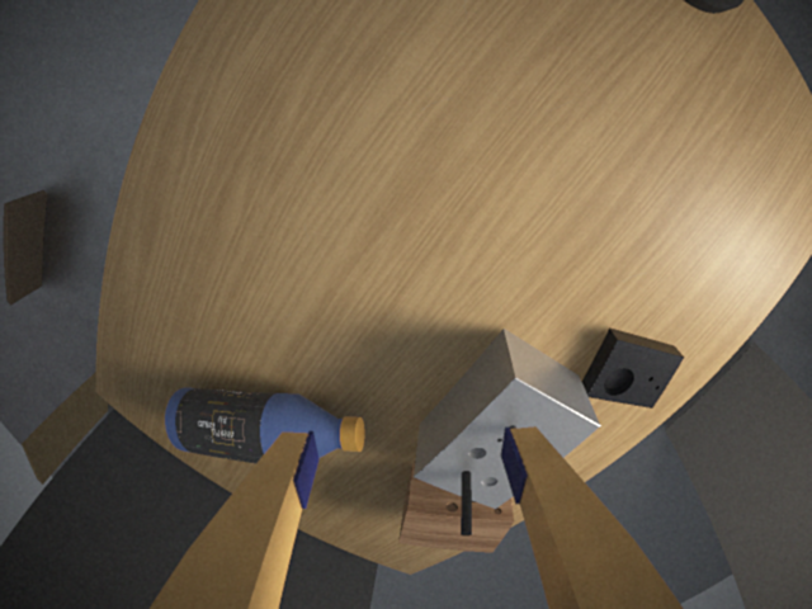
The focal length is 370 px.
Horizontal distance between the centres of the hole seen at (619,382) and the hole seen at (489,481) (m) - 0.127 meters
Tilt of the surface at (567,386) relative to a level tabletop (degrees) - 90 degrees
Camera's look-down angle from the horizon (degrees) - 63 degrees
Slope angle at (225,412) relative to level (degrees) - 64 degrees
